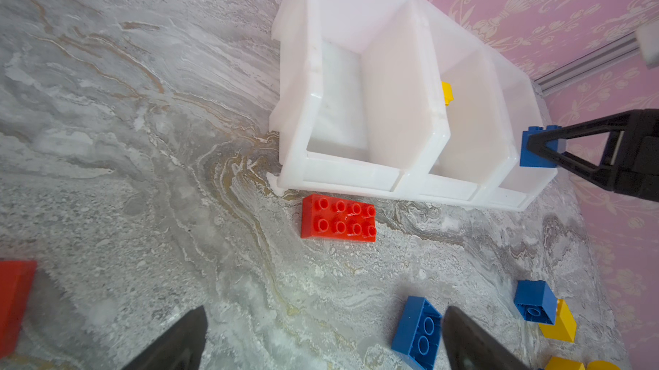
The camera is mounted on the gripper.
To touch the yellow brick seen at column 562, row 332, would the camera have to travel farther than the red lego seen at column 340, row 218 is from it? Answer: yes
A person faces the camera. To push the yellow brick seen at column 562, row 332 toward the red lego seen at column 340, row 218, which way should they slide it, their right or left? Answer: right
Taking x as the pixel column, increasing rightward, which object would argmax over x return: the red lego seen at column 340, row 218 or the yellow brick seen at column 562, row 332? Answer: the yellow brick
